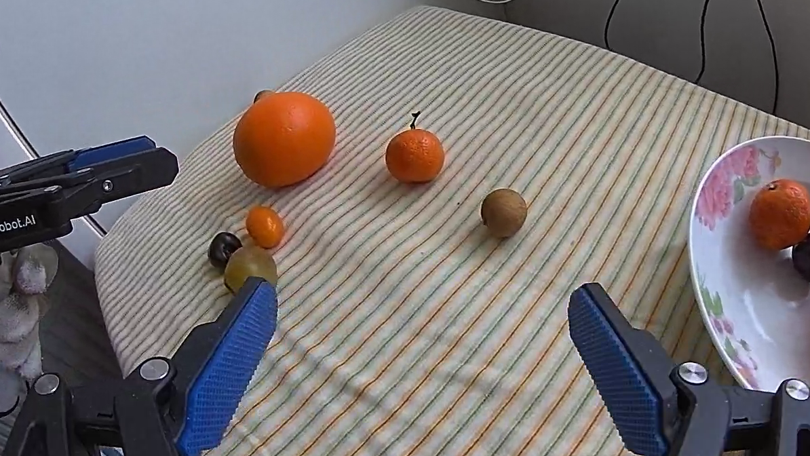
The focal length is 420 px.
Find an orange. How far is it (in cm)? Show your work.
Location: (282, 140)
Edge pixels: (284, 92), (284, 186)
Apparent span = 186 - 92 = 94 px
Real span: about 6.4 cm
Distance from the camera = focal length * real span / apparent span = 420 * 6.4 / 94 = 28.6 cm
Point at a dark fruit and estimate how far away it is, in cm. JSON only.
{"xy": [226, 241], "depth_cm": 24.2}
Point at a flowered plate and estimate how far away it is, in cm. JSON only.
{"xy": [764, 318], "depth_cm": 14.3}
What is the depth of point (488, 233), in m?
0.231
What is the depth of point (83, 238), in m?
0.308
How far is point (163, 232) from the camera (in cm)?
28.4
